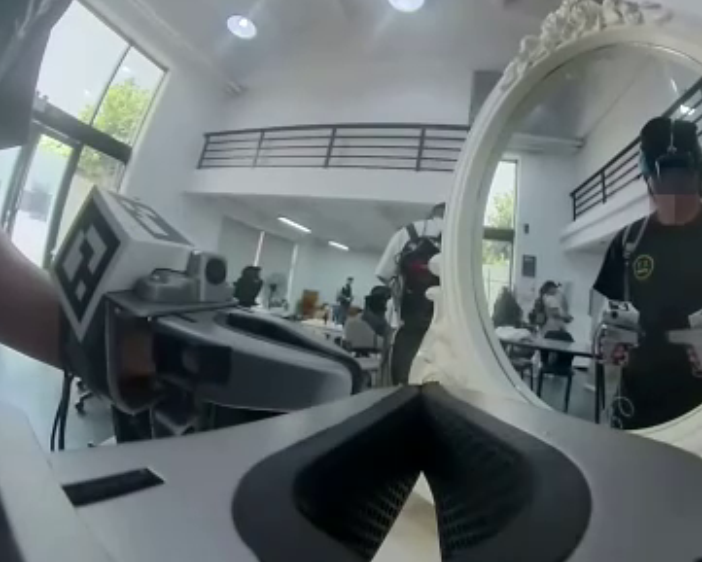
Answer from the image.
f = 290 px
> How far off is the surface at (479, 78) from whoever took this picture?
3.49 m
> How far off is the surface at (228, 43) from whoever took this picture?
4.18 m
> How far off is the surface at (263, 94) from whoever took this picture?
4.62 m
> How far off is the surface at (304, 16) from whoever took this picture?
3.55 m
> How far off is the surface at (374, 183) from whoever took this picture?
3.78 m
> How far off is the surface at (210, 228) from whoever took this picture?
5.36 m
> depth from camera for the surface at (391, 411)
0.10 m
